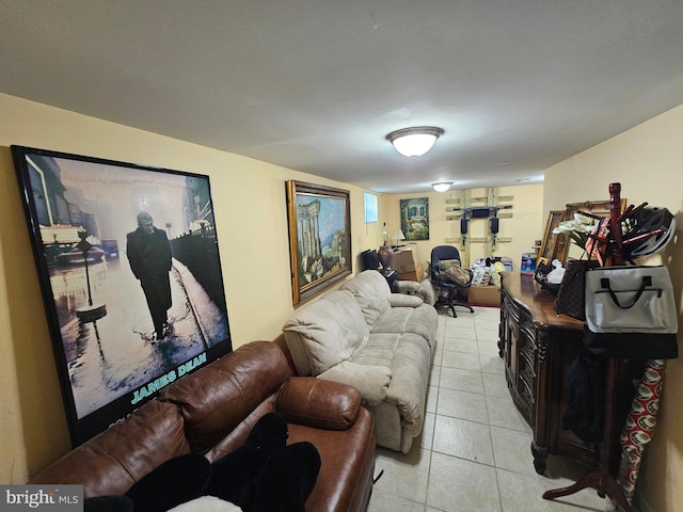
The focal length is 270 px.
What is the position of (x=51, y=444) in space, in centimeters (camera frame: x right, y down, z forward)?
(-111, 72, 102)

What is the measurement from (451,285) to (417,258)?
1.76m

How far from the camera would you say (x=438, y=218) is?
610cm

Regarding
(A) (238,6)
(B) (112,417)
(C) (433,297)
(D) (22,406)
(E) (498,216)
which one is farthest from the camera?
(E) (498,216)

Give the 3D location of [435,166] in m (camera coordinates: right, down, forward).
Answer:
(0.99, -0.93, 2.79)

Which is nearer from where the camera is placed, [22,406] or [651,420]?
[22,406]

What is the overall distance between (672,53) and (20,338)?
235 cm

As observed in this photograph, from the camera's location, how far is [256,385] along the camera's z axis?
1595 millimetres

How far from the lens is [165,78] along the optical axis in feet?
2.77

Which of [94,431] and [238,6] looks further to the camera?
[94,431]

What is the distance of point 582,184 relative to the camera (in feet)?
7.41

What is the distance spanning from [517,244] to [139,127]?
21.2ft

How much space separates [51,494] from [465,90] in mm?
2059

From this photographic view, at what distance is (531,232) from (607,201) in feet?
14.0

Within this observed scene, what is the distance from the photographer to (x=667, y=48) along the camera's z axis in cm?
80

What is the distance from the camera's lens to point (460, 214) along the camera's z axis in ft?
19.5

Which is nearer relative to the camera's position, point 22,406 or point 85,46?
point 85,46

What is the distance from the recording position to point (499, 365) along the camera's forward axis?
2.84 metres

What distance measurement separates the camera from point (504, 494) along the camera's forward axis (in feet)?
5.09

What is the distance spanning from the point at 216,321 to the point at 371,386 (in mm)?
1098

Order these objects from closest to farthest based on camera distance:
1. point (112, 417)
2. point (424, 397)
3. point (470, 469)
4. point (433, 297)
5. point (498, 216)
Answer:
point (112, 417), point (470, 469), point (424, 397), point (433, 297), point (498, 216)

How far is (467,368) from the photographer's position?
2.82 meters

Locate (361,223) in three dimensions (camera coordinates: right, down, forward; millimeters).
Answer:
(332, -548, 4496)
